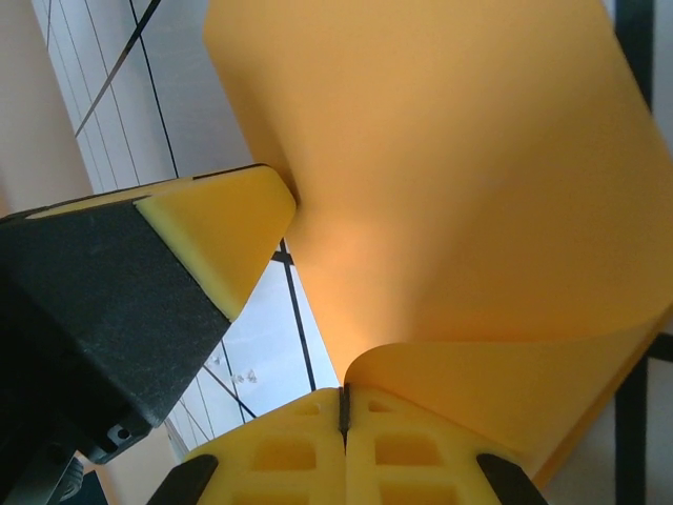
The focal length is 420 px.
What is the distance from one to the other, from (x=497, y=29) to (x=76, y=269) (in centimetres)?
9.2

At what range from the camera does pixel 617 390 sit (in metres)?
0.06

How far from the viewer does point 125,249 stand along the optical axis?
0.297ft

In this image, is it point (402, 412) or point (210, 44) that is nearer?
point (402, 412)

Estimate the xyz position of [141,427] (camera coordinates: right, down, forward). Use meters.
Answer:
(-0.050, 0.044, 0.106)

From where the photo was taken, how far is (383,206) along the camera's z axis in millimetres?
92

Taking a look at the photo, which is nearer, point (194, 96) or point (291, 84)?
point (291, 84)

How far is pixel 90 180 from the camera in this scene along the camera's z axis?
525mm

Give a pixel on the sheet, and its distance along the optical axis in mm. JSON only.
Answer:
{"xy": [452, 178], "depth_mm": 74}

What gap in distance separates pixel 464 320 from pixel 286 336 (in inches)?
3.49

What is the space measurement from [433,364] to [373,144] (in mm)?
46

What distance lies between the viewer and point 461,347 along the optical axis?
0.07 m

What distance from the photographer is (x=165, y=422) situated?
0.66 metres

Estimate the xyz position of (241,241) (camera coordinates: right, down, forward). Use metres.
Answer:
(-0.023, -0.004, 0.103)

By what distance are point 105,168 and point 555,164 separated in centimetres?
42.9

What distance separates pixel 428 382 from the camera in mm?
76

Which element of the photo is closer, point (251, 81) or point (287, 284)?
point (251, 81)

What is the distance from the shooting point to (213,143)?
158 mm
